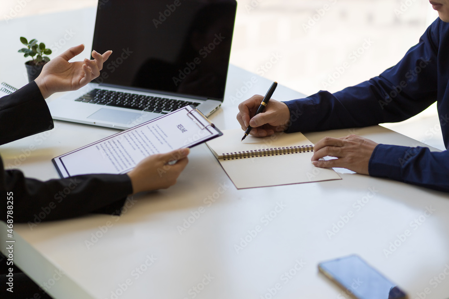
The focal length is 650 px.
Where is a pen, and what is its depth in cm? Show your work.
Pixel: (262, 106)
Endpoints: (241, 140), (276, 82)
Size in pixels = sqrt((276 - 241)^2 + (140 - 82)^2) = 68 px
Actual size: about 12.9 cm
Distance = focal length * actual size / size in pixels = 650 * 12.9 / 68 = 123.3 cm
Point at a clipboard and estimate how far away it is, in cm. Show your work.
Pixel: (139, 144)
Endpoints: (57, 170), (212, 123)
Size in pixels = sqrt((212 - 57)^2 + (170 - 123)^2) = 162 px
Actual size: about 26.9 cm
Distance = focal length * actual size / size in pixels = 650 * 26.9 / 162 = 107.9 cm
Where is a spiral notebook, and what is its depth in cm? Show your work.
Pixel: (267, 159)
Endpoints: (212, 151), (340, 177)
Size in pixels = sqrt((340 - 212)^2 + (177 - 151)^2) = 131 px
Actual size: about 22.7 cm
Distance = focal length * actual size / size in pixels = 650 * 22.7 / 131 = 112.6 cm
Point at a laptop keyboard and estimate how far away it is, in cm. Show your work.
Pixel: (134, 101)
Endpoints: (75, 100), (199, 104)
Size in pixels = sqrt((199 - 75)^2 + (104 - 100)^2) = 124 px
Actual size: about 25.7 cm
Distance = focal length * actual size / size in pixels = 650 * 25.7 / 124 = 134.7 cm
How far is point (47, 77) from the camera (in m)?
1.234
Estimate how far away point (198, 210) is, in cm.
100.4
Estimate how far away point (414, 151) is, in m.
1.083
